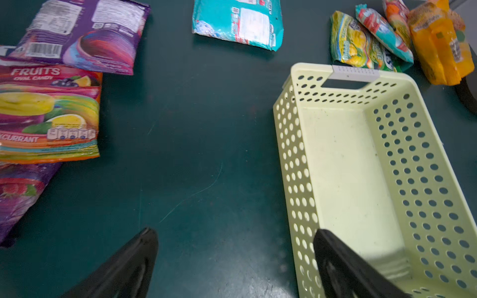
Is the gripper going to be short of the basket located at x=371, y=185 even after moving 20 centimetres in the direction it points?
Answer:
no
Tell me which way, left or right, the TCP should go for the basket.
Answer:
right
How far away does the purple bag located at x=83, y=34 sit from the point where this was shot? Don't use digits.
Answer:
twenty-three centimetres
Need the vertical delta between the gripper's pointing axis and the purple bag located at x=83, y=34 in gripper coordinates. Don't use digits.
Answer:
up: eleven centimetres
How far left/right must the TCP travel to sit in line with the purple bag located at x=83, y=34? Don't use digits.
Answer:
left: twenty-one centimetres
